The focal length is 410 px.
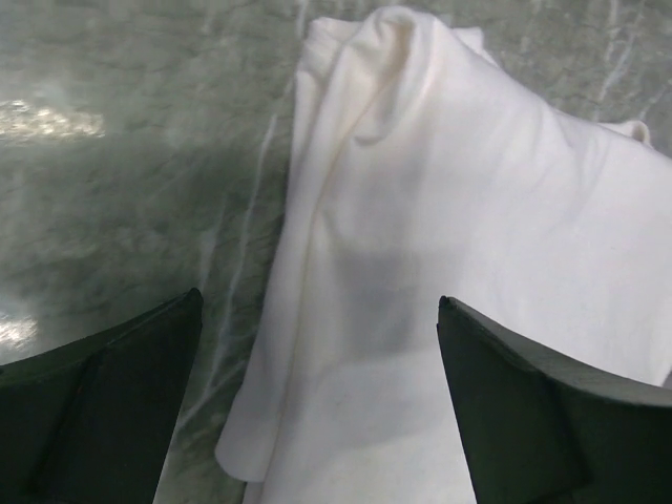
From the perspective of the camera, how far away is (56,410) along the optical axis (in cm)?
7.3

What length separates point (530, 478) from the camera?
3.09 inches

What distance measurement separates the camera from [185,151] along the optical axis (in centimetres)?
14.3

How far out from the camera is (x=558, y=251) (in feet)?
0.737

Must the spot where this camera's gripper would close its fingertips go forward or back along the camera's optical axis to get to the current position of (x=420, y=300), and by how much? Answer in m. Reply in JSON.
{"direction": "forward", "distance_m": 0.027}

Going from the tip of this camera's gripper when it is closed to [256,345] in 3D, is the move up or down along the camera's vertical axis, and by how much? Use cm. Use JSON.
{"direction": "down", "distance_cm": 1.9}

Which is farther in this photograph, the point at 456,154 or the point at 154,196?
the point at 456,154

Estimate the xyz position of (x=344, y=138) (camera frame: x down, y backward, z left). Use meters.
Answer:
(-0.043, -0.153, -0.004)

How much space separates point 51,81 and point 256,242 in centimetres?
8.2

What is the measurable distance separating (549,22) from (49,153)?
0.240 m

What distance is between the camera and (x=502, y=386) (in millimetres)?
92

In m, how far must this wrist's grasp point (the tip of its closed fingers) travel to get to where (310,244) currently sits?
0.023

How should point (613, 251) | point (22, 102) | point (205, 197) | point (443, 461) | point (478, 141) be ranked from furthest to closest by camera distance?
point (613, 251)
point (443, 461)
point (478, 141)
point (205, 197)
point (22, 102)

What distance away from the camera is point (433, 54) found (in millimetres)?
146

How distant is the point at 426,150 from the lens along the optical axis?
158 millimetres

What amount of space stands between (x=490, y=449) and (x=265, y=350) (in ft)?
0.300

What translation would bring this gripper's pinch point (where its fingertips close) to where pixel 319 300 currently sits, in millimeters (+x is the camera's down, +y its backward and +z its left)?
(0, -13, 0)

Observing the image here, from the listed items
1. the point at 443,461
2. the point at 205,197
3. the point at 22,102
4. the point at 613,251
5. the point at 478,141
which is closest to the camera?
the point at 22,102

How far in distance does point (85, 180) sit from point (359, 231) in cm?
9.5

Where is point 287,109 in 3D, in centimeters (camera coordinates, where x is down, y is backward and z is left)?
(-5.6, -15.8, 1.8)

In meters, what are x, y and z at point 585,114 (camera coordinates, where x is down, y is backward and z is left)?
(-0.084, -0.244, -0.151)

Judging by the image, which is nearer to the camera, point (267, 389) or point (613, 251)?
point (267, 389)

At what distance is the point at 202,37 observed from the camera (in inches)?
5.46

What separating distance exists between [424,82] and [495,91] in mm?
37

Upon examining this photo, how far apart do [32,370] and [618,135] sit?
0.929 feet

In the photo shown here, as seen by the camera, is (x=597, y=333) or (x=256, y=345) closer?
(x=256, y=345)

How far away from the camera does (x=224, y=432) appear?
16.5 cm
